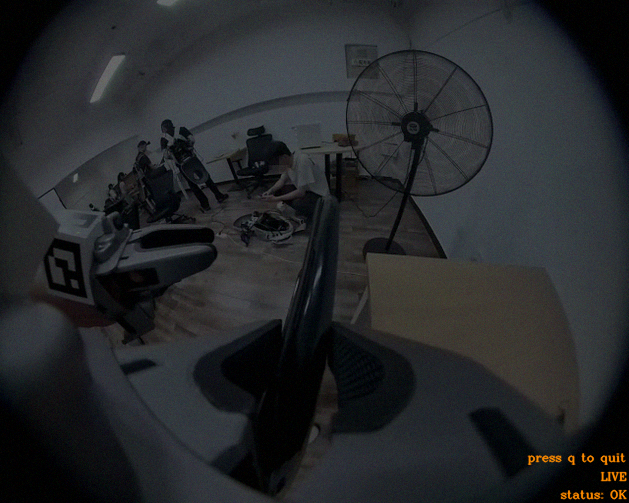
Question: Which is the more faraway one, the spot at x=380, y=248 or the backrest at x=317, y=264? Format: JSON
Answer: {"answer": "spot at x=380, y=248"}

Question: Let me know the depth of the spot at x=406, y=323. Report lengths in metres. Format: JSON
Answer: {"answer_m": 0.27}

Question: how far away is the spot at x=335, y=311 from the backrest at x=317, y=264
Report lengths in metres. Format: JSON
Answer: {"answer_m": 1.05}

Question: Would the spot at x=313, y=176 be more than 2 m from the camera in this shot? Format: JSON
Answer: {"answer": false}

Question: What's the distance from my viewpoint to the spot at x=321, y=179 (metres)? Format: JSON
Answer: {"answer_m": 1.45}

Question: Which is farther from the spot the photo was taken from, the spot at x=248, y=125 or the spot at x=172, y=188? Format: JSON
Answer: {"answer": "spot at x=248, y=125"}

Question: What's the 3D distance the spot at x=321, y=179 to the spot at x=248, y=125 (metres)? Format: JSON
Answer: {"answer_m": 2.21}

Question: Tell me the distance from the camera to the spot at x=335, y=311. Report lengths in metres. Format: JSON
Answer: {"answer_m": 1.04}

